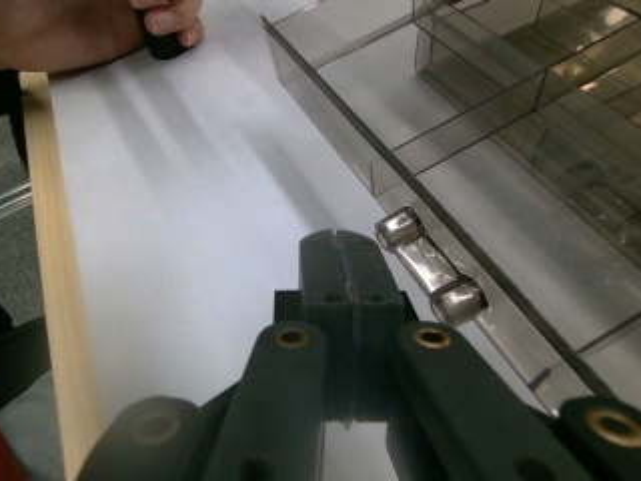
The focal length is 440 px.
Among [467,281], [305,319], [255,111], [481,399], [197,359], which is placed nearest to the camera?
[481,399]

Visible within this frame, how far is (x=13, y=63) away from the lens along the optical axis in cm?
24.3

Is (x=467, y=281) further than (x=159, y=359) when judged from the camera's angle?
No

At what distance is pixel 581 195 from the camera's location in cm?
16.6

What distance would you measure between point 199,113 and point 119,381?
14.4 cm

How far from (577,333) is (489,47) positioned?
0.368 feet

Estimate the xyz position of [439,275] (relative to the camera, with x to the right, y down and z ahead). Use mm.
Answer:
(30, 9, 112)

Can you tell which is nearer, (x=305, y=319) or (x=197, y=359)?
(x=305, y=319)

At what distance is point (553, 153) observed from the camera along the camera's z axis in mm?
169

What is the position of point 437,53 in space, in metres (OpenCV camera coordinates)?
(0.054, -0.087, 0.205)

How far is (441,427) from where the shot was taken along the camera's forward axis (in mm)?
55

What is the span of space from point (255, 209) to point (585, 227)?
0.130m

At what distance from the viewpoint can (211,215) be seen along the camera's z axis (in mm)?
191

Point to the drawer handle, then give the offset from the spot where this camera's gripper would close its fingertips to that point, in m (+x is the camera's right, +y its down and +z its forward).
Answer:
(427, 269), offset (0.025, 0.001, 0.001)

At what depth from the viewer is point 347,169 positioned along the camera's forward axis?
0.198m

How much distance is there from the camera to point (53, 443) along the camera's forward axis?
0.845ft

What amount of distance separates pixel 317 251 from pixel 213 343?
80 millimetres

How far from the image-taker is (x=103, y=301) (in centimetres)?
17.1
